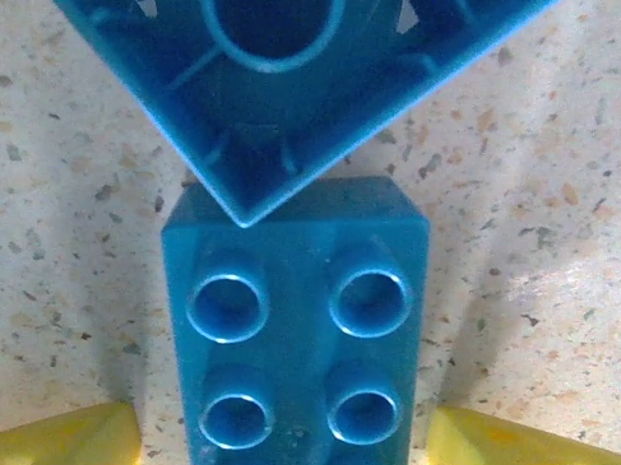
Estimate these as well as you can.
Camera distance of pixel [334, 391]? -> 61 mm.
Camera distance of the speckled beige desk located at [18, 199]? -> 72 mm.
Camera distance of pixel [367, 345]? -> 62 mm.
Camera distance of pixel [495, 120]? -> 74 mm.
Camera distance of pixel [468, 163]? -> 76 mm.
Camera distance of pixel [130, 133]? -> 70 mm.
